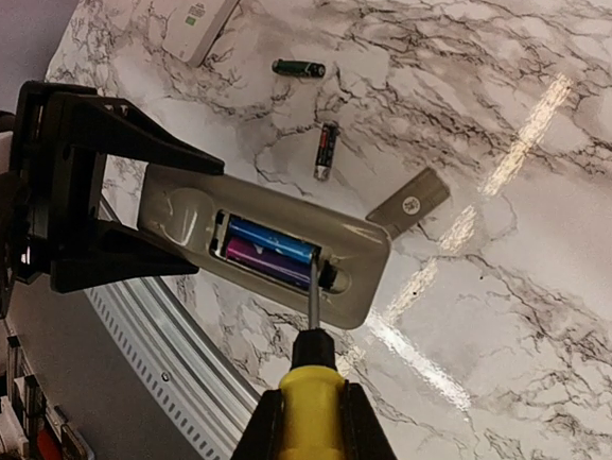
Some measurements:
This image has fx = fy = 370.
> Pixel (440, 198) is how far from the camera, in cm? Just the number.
21.8
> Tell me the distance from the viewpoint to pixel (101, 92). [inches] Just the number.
15.6
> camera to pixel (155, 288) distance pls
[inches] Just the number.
13.9
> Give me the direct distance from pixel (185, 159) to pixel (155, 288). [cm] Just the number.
23.4
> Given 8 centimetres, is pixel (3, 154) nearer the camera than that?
nope
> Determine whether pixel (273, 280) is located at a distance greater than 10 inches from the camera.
nope
